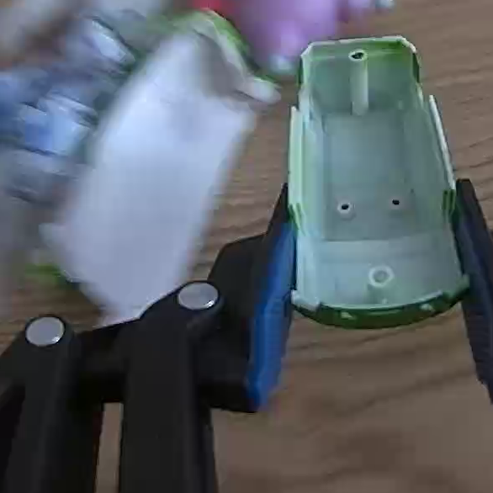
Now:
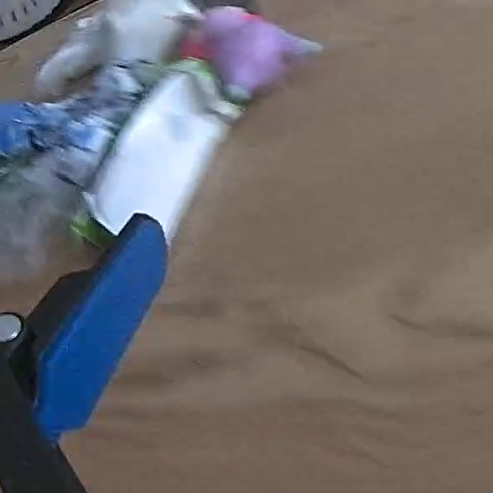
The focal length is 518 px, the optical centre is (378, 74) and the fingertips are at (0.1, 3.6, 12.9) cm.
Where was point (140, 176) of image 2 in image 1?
[130, 195]
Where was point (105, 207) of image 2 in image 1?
[78, 244]
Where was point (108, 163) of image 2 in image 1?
[82, 176]
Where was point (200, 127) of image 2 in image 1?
[222, 119]
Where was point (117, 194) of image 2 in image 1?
[96, 224]
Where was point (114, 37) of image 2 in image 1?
out of view
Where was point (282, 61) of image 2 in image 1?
[338, 20]
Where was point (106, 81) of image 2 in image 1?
[78, 43]
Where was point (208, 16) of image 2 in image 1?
out of view
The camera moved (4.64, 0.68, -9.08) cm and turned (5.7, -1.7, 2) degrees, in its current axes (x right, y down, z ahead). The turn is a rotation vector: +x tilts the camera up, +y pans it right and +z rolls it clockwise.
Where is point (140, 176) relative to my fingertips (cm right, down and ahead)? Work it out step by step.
Same point in image 1: (130, 195)
Lens distortion: significant, but it mostly cancels in the depth
Corrected for the turn = (130, 195) rotated by (-5.7, 1.7, -2) degrees = (147, 257)
Disparity in y = 257 - 176 = 81 px
Pixels from centre = 257 - 74 = 183 px
Depth = (focal length × move down - pixels from centre × move ahead) / disparity = (518 × 0.68 - 183 × (-9.08)) / 81 = (352.24 - (-1661.64)) / 81 = 2013.88 / 81 = 24.9 cm
Right of the camera ≈ -12.7 cm
Down from the camera ≈ 5.3 cm
From the fingertips = (right, down, depth) - fingertips = (-12.7, 5.3, 24.9) - (0.1, 3.6, 12.9) = (-12.8, 1.7, 12.0) cm
Would the fingertips close on that exact spot? no
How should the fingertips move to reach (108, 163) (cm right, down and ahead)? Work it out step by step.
Same point in image 1: (82, 176)
Lens distortion: significant, but it mostly cancels in the depth
Corrected for the turn = (82, 176) rotated by (-5.7, 1.7, -2) degrees = (99, 239)
Disparity in y = 239 - 163 = 76 px
Pixels from centre = 239 - 74 = 165 px
Depth = (focal length × move down - pixels from centre × move ahead) / disparity = (518 × 0.68 - 165 × (-9.08)) / 76 = (352.24 - (-1498.2)) / 76 = 1850.44 / 76 = 24.3 cm
Right of the camera ≈ -14.2 cm
Down from the camera ≈ 4.7 cm
From the fingertips = (right, down, depth) - fingertips = (-14.2, 4.7, 24.3) - (0.1, 3.6, 12.9) = (-14.3, 1.1, 11.4) cm
Would the fingertips close on that exact spot? no
